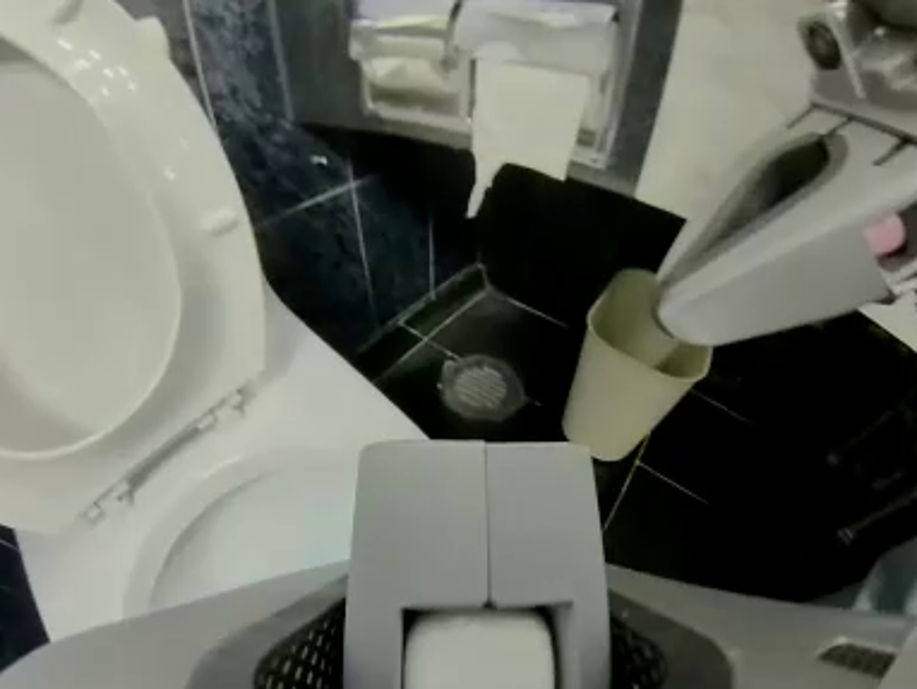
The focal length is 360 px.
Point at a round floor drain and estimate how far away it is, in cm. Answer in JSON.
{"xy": [476, 390], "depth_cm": 87.1}
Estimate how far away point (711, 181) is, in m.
0.234
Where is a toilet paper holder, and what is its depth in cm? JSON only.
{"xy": [495, 39], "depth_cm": 24.7}
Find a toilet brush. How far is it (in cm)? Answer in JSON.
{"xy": [483, 682], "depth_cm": 6.5}
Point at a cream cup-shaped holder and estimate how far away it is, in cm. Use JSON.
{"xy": [625, 375], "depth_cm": 52.9}
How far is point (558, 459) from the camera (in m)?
0.084
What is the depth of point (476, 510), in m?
0.078
